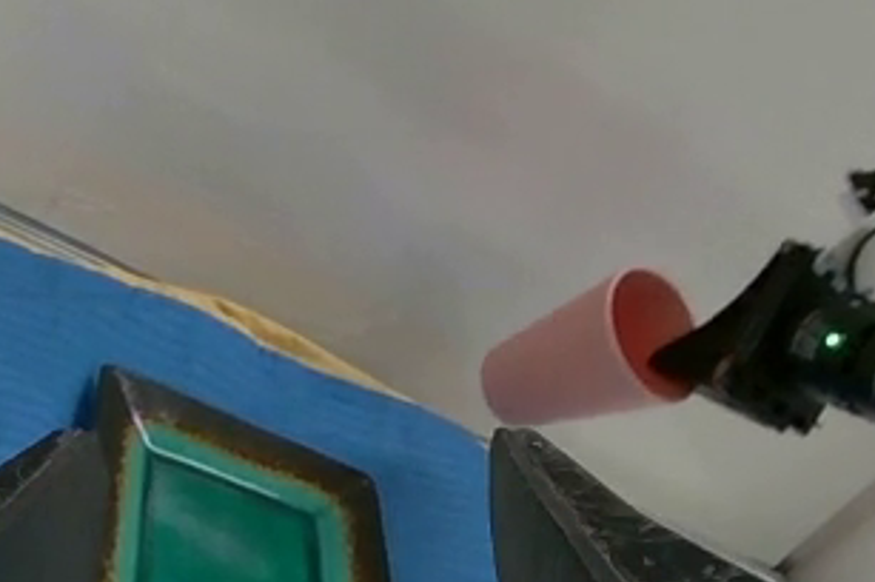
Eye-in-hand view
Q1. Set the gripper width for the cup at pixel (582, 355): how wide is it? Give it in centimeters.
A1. about 7.5 centimeters

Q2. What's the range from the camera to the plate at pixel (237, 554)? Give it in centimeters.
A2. about 65.0 centimeters

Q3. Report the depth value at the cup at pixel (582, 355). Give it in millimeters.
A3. about 671 millimeters

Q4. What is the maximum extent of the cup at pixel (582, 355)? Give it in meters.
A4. about 0.138 meters

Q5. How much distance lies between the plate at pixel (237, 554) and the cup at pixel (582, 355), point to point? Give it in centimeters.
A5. about 23.7 centimeters

